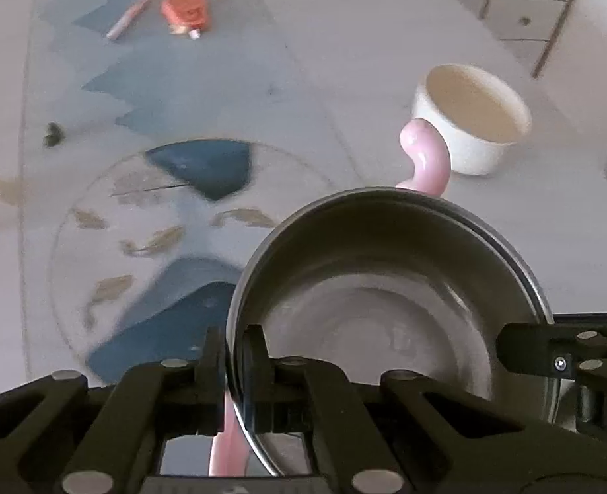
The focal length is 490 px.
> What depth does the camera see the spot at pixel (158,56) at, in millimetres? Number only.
493
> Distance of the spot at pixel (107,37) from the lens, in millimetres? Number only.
503
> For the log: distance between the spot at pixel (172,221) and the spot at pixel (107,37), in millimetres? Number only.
279
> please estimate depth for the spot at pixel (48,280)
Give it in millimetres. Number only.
336
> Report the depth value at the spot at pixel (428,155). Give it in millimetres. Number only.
196
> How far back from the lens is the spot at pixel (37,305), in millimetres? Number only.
324
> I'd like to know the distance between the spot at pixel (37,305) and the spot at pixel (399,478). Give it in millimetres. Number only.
334
